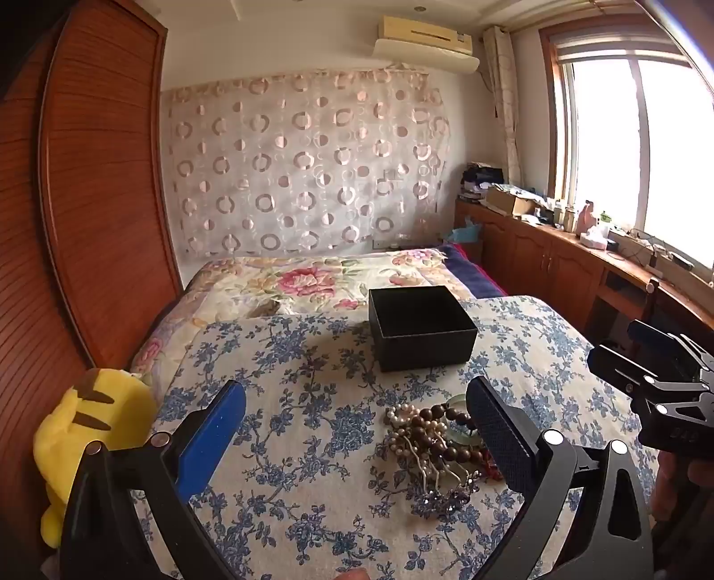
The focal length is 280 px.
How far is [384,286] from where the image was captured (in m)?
1.238

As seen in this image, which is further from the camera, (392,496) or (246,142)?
(246,142)

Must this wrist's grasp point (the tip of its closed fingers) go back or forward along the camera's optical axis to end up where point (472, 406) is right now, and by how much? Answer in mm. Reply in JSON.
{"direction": "back", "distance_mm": 32}

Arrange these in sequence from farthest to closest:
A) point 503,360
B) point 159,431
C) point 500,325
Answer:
point 500,325 → point 503,360 → point 159,431

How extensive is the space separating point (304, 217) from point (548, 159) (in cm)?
198.3

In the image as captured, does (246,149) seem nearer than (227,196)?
Yes

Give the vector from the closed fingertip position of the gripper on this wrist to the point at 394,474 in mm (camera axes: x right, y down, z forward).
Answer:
(36, 127, 92)

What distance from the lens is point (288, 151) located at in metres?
1.801

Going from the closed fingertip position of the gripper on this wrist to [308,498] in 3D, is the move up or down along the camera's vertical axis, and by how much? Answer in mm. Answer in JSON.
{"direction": "down", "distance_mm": 141}

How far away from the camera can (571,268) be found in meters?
1.135

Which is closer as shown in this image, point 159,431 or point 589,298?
point 159,431

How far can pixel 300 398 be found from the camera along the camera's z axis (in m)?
0.311

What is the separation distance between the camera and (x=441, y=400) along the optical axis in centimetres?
30.2

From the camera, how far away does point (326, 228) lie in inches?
84.70

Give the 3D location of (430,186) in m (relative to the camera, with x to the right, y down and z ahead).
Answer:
(0.617, -0.978, 2.094)

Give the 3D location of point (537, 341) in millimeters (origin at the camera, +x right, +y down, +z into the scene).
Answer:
(303, 62, 384)

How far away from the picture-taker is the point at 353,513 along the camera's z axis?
18.8 cm

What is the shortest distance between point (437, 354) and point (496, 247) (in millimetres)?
1780

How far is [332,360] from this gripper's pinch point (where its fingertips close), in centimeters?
24.6

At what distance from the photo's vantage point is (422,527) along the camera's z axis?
17.2 cm

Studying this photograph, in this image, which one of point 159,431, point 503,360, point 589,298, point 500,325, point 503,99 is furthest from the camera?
point 503,99

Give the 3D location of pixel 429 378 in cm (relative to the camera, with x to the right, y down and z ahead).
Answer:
(9.4, 9.6, 33.5)

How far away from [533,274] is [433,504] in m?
1.683

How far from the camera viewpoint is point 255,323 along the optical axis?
17.76 inches

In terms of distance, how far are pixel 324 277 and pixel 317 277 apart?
3.0 centimetres

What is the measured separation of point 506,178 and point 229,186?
222.0cm

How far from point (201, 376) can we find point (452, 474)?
338 millimetres
